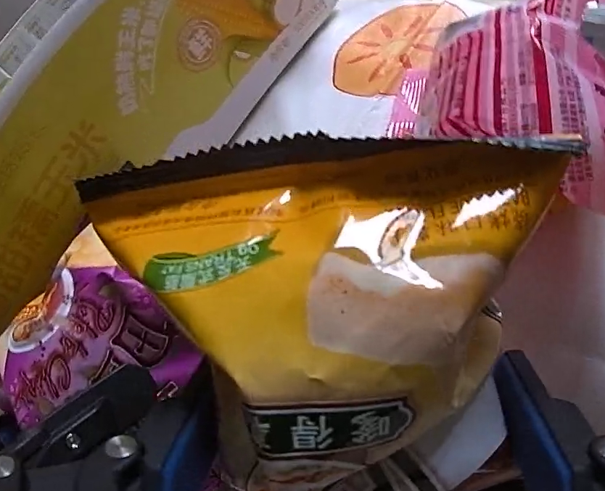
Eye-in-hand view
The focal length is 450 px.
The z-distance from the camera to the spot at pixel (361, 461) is 8.3 cm.
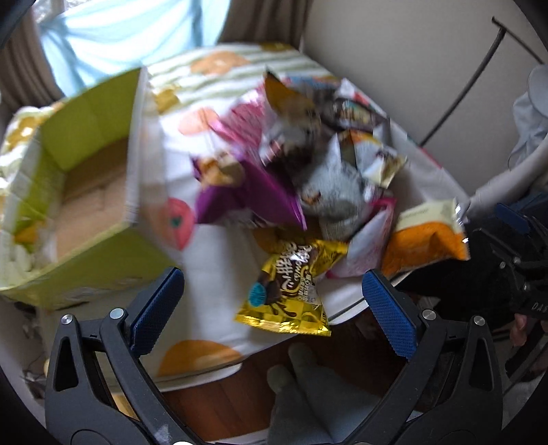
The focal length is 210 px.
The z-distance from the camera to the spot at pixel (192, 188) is 31.9 cm.
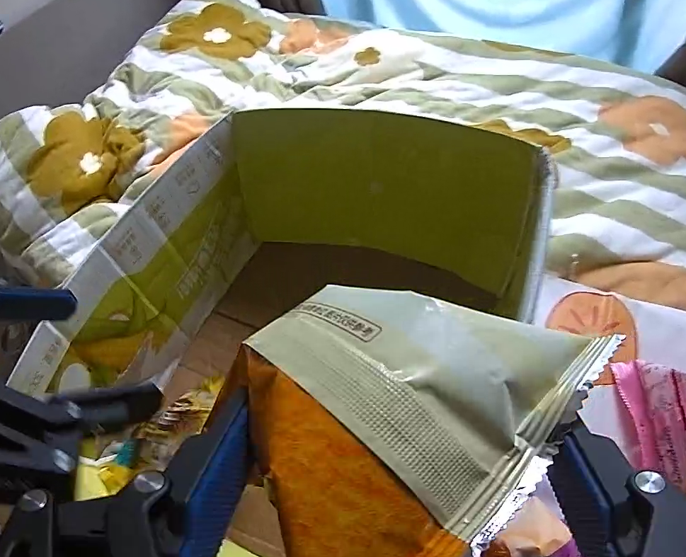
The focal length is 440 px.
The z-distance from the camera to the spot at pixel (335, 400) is 9.1 cm.
